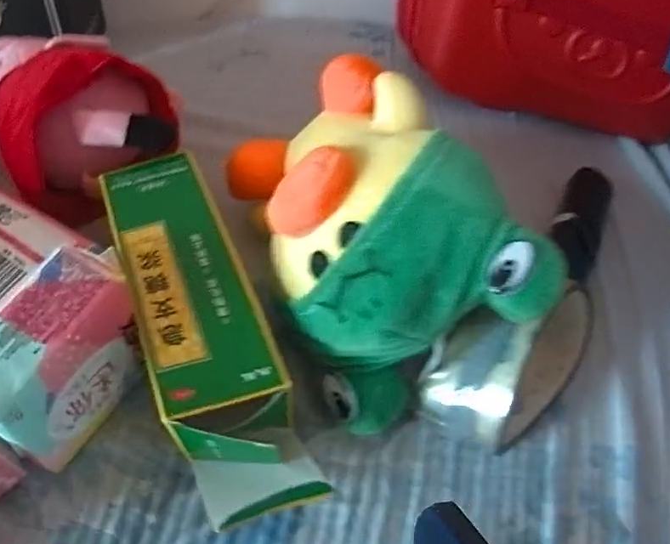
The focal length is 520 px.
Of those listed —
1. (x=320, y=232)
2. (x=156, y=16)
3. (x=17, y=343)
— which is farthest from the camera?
(x=156, y=16)

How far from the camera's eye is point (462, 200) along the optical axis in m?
0.195

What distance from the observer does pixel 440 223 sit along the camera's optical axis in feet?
0.631

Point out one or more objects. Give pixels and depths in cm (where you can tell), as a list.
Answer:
- green carton [188, 282]: 21.9 cm
- green frog hood [398, 248]: 19.2 cm
- magnifying glass [547, 350]

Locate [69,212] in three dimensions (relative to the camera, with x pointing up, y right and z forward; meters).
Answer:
(0.040, -0.157, 0.286)

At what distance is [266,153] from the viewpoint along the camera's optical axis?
29.0 cm

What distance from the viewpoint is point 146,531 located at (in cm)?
19.4

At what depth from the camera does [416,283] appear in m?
0.193

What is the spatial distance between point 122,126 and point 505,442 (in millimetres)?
254

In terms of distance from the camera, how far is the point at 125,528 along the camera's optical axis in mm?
193

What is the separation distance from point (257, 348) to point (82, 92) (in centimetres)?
17.3

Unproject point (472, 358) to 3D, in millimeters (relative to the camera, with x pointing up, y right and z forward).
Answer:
(-35, 61, 223)

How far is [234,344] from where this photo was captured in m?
0.204

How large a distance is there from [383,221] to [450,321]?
0.155ft

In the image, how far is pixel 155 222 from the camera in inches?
9.36

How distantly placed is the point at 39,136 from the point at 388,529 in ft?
0.873

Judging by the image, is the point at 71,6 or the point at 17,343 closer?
the point at 17,343

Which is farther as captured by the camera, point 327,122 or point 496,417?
point 327,122
